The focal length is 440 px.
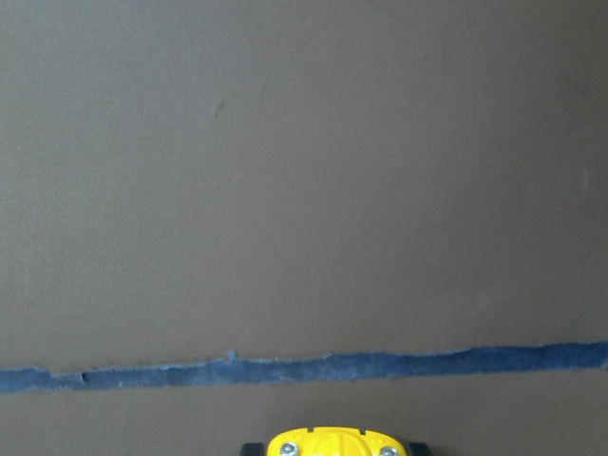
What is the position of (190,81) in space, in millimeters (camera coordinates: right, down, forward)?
(-49, -64, 188)

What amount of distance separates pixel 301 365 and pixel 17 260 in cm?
11.6

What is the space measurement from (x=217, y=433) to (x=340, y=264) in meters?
0.076

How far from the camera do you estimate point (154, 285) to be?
16.9 centimetres

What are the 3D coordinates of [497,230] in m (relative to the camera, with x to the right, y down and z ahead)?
(0.077, 0.000, 0.176)

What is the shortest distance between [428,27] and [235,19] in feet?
0.282

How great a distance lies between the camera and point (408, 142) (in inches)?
7.23

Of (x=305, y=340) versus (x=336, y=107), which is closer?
(x=305, y=340)

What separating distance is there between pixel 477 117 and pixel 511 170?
0.027 meters

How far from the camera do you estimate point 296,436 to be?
0.146 meters

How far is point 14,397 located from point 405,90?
0.193m

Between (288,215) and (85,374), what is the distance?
95 millimetres

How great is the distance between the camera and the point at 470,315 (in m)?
0.168

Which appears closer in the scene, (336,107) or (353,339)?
(353,339)

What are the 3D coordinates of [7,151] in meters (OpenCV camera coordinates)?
(-0.122, -0.032, 0.180)

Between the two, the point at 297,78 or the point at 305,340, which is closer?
the point at 305,340

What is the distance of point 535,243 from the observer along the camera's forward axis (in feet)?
0.574

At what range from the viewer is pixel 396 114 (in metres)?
0.186

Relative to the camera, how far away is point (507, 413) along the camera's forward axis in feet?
0.527

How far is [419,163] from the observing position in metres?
0.182

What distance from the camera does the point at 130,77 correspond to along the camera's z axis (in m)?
0.188
